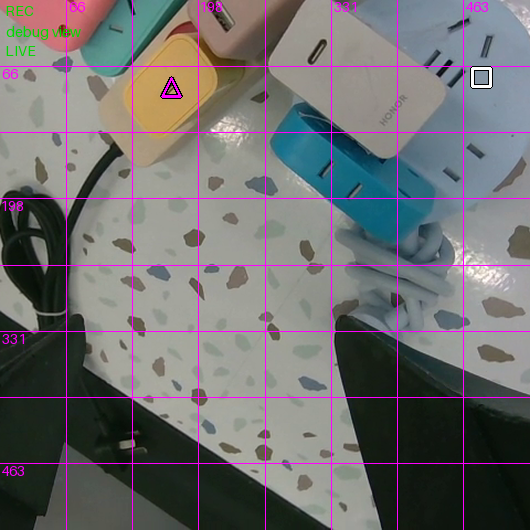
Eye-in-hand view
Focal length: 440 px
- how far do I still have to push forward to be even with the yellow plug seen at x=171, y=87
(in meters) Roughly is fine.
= 0.09
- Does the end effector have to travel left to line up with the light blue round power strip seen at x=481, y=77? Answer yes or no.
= No.
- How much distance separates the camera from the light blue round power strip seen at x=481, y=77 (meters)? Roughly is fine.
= 0.17
